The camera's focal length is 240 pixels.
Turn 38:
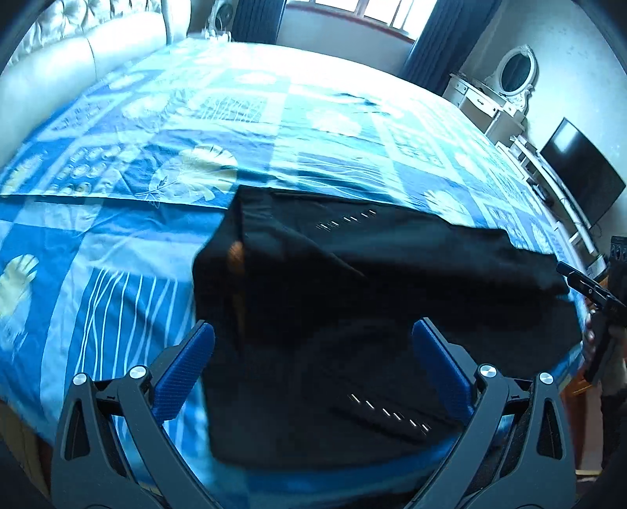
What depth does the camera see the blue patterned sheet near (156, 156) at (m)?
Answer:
0.288 meters
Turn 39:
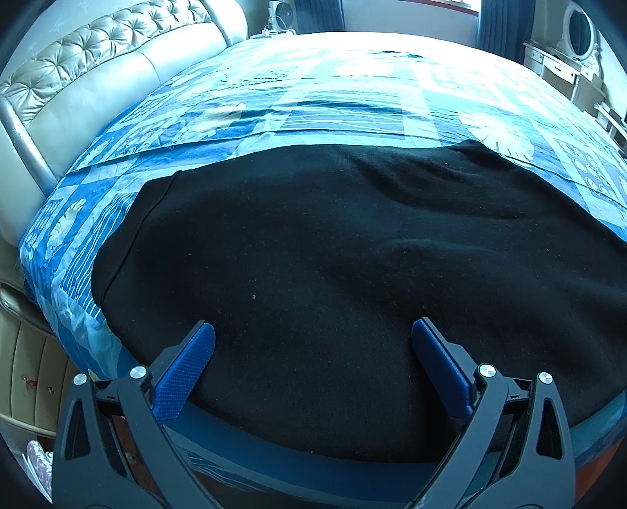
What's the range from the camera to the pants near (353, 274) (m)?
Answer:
0.117 meters
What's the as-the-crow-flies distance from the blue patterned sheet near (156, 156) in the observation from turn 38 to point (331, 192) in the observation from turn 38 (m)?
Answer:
0.272 meters
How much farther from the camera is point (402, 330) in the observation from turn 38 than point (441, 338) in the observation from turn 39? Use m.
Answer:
0.131 meters
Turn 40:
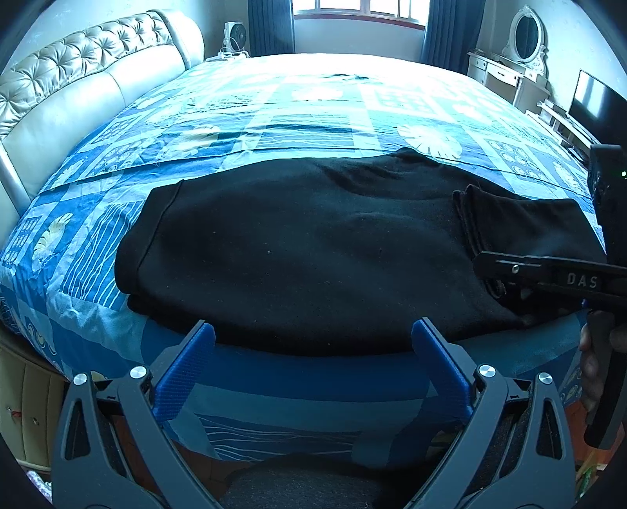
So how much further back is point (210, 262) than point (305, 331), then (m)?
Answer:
0.026 meters
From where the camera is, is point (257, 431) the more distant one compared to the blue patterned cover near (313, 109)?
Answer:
no
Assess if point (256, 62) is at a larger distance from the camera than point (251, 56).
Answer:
no
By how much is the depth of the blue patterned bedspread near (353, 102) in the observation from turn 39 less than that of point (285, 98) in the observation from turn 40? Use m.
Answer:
0.195 meters
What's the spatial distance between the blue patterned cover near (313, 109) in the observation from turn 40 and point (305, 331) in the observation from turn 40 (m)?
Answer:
0.429 meters
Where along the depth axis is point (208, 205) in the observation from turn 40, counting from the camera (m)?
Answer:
0.199 meters
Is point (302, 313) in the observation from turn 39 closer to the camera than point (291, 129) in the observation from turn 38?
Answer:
yes
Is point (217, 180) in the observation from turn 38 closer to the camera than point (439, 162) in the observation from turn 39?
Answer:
no
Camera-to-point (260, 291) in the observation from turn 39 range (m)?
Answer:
0.116 meters
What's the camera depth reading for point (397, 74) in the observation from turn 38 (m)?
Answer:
2.176 meters
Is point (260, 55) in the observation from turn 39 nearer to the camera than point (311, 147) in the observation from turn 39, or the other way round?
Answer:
point (311, 147) in the observation from turn 39
